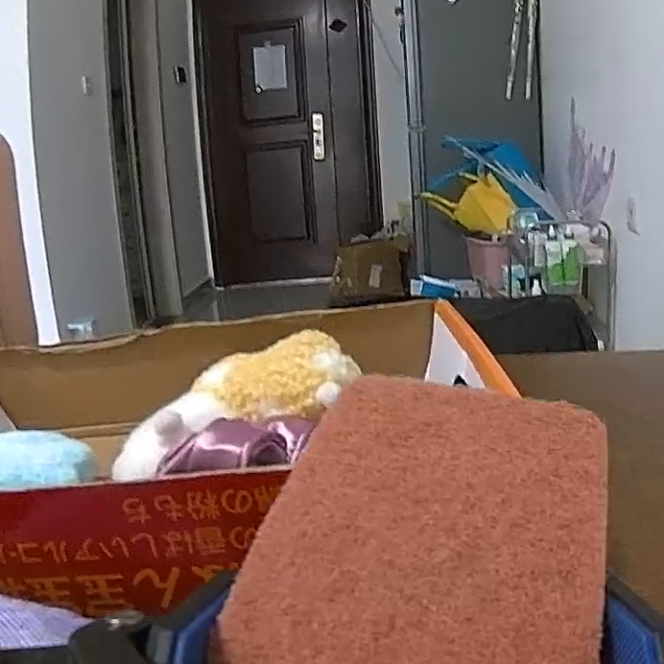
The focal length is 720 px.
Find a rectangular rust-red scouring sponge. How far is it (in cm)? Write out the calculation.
Position in the image: (429, 559)
Opposite edges: (242, 564), (605, 597)
Size in pixels = √((605 − 242)² + (597 − 564)²) = 364 px
True size ≈ 6.3 cm
Depth = focal length × true size / size in pixels = 720 × 6.3 / 364 = 12.5 cm
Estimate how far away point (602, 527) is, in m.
0.131
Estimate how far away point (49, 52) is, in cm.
234.9
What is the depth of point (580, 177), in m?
2.222
